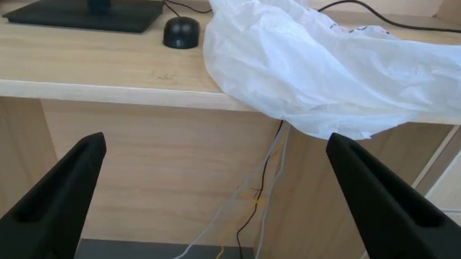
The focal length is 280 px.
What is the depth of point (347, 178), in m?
0.112
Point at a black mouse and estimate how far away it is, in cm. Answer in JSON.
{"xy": [181, 38], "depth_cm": 39.3}
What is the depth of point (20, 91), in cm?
31.3
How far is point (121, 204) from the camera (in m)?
1.043
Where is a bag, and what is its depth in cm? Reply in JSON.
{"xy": [331, 78], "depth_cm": 22.5}
